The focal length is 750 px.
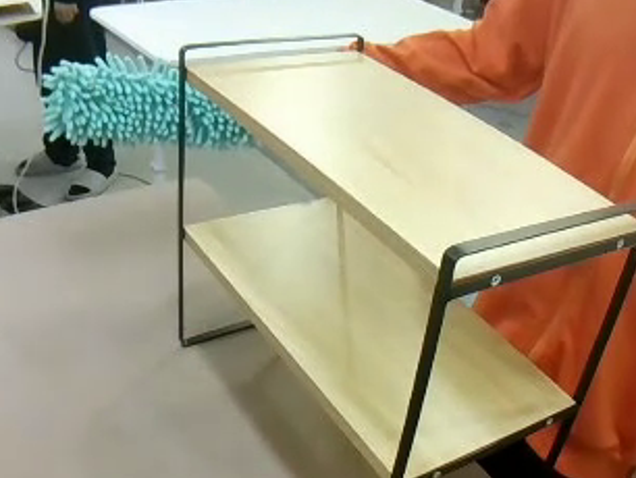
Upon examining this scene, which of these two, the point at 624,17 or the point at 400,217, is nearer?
the point at 400,217

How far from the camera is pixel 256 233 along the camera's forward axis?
80.5cm

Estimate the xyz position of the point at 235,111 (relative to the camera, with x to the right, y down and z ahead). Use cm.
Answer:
(-7.0, -11.1, 64.0)

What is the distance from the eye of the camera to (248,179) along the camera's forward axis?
308.4 cm

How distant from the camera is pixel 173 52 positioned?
1866 millimetres

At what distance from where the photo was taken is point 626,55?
0.670 m

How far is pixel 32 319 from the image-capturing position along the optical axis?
35.46 inches

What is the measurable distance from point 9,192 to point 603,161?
2.504 m

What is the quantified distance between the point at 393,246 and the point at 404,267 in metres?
0.302

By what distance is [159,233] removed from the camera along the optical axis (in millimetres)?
1089

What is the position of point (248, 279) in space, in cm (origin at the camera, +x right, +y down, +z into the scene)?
(-6.8, 3.9, 72.7)

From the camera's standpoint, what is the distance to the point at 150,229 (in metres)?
1.101

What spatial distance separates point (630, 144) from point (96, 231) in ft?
2.463

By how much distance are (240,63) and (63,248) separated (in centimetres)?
46.1

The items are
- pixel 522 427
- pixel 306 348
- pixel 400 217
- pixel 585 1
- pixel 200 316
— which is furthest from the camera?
pixel 200 316

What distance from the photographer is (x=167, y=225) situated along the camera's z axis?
3.654ft

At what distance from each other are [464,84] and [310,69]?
0.302 meters

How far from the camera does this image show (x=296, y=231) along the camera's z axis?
0.819 m

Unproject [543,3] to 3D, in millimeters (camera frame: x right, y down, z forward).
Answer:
(264, -286, 841)

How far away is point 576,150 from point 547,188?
0.188m

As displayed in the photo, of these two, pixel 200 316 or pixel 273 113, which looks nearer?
pixel 273 113

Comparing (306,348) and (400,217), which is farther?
(306,348)

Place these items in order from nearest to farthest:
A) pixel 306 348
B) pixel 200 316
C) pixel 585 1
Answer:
1. pixel 306 348
2. pixel 585 1
3. pixel 200 316
